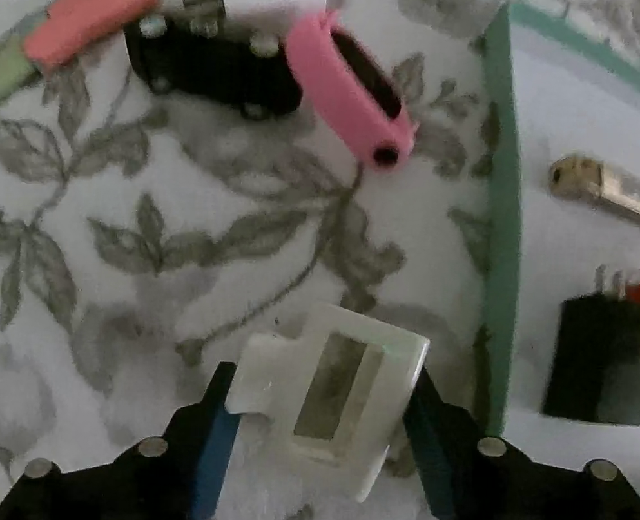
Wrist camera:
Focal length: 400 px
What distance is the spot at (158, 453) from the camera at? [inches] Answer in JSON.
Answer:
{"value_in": 3.0}
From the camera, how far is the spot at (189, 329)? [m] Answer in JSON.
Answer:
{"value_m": 0.131}
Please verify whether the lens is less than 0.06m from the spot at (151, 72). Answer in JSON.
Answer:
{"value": false}
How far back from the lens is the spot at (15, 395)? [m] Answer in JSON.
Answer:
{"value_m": 0.116}
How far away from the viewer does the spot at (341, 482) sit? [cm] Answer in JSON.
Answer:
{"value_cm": 9.9}
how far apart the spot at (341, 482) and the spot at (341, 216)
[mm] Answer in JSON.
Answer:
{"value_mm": 91}
